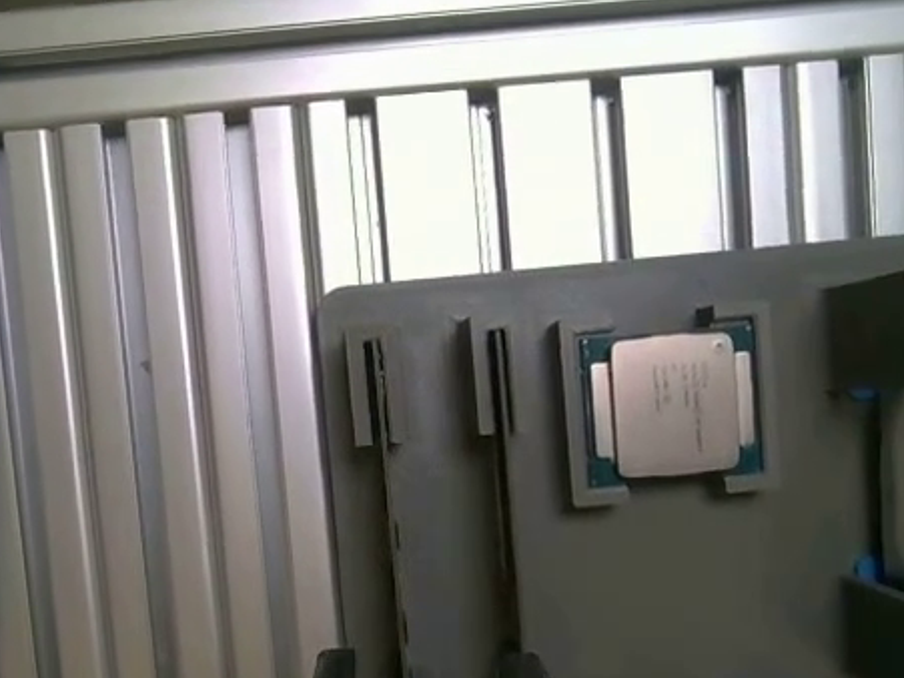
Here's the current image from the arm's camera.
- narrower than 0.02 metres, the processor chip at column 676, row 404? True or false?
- false
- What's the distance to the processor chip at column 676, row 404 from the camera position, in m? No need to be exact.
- Its depth is about 0.24 metres.
